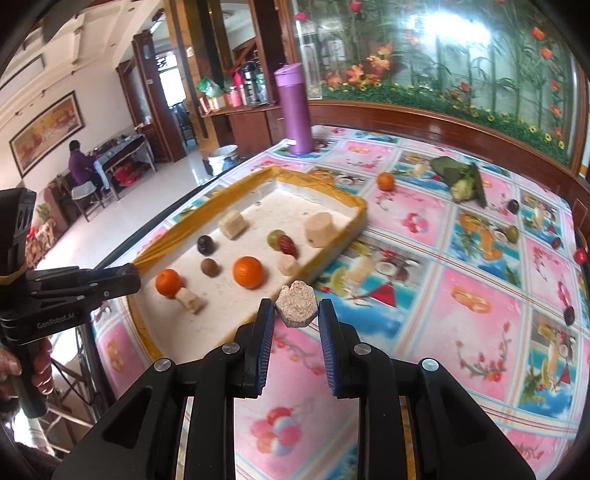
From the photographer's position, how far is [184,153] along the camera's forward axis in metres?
3.417

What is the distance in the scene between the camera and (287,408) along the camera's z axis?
153 mm

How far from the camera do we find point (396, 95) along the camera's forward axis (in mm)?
958

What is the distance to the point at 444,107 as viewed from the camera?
81.8cm

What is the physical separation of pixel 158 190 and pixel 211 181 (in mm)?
2684

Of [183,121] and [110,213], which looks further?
[183,121]

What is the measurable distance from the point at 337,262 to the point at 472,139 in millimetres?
1149

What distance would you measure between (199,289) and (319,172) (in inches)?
12.14

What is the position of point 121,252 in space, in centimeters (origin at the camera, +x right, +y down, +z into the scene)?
(-33.0, 1.0, 34.6)

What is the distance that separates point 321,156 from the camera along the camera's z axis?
48.7 centimetres

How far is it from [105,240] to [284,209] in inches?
105.11

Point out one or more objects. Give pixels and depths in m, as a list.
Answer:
- chunk (297, 305): 0.118 m
- tablecloth (424, 318): 0.189 m

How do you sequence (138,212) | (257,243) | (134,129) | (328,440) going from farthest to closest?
(134,129) → (138,212) → (257,243) → (328,440)

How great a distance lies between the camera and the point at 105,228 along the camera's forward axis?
2145 millimetres

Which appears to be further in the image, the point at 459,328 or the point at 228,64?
the point at 228,64

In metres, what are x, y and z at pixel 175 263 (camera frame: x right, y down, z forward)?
(-0.171, 0.025, 0.298)

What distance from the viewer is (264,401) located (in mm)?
159

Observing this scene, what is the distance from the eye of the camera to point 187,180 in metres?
2.584
